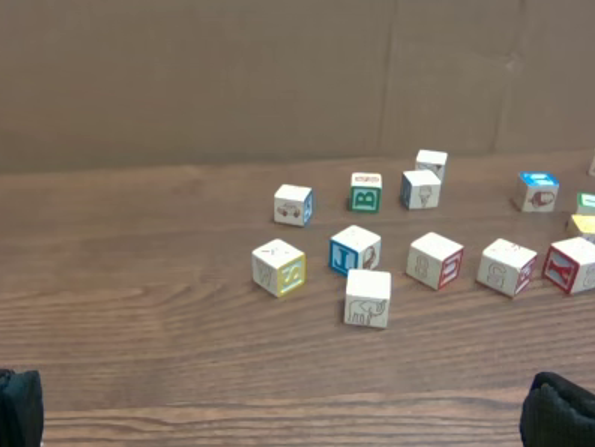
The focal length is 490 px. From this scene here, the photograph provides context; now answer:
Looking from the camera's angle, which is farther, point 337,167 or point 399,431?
point 337,167

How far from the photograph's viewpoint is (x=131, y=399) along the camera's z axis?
294 mm

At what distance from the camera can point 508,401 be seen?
301mm

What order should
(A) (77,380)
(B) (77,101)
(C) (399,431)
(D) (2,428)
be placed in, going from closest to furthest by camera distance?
(D) (2,428)
(C) (399,431)
(A) (77,380)
(B) (77,101)

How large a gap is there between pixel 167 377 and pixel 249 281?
114 millimetres

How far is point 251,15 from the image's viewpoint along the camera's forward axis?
1.799ft

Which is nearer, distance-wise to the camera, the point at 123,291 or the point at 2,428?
the point at 2,428

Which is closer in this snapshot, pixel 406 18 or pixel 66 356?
pixel 66 356

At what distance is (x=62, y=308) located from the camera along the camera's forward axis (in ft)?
1.209

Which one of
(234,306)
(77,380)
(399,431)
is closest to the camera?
(399,431)

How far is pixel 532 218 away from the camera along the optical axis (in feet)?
1.623

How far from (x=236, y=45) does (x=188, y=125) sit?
0.381 ft

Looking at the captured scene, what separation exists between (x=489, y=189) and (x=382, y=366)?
30.5 cm

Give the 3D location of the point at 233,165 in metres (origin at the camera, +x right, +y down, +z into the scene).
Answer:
(-0.082, -0.072, 0.609)

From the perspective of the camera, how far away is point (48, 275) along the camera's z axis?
40.6 cm

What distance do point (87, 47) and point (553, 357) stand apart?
561 mm

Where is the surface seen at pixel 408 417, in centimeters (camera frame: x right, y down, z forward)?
(6.5, 11.4, 28.9)

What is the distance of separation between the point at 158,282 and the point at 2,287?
0.132 meters

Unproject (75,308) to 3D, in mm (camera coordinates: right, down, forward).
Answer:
(-174, 66, 369)

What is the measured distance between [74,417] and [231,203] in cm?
28.5

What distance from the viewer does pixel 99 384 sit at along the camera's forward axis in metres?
0.304

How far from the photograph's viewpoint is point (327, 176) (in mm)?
581

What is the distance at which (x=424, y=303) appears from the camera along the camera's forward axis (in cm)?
38.0
